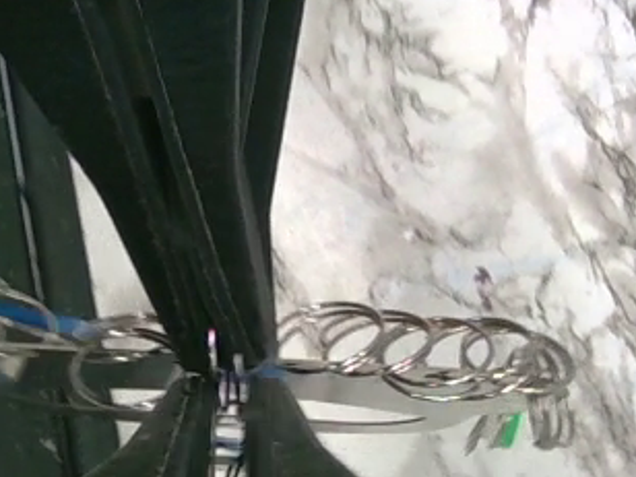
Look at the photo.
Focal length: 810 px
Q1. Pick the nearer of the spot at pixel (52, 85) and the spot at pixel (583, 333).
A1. the spot at pixel (52, 85)

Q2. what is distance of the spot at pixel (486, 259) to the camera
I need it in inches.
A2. roughly 17.8 inches

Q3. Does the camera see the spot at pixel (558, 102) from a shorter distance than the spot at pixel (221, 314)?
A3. no

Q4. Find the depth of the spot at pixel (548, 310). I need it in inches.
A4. roughly 17.5 inches

